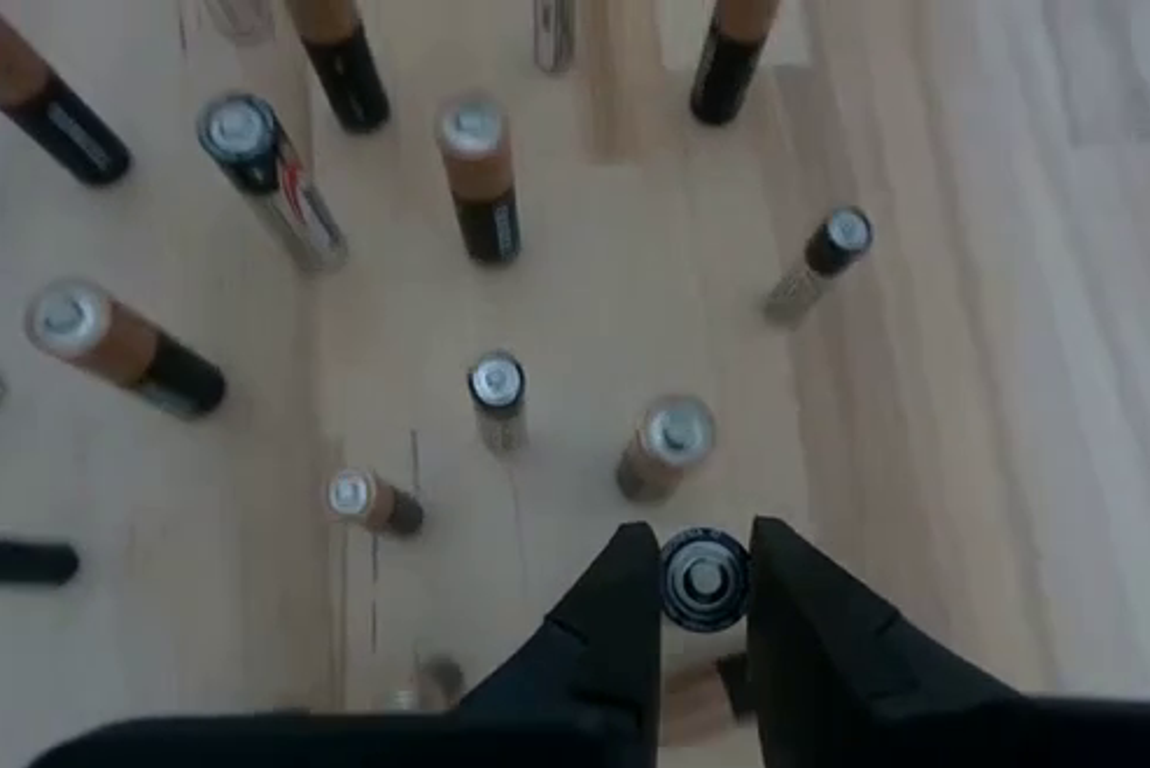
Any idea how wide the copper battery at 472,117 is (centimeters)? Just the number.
1.2
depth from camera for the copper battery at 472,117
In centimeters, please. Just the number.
13.9
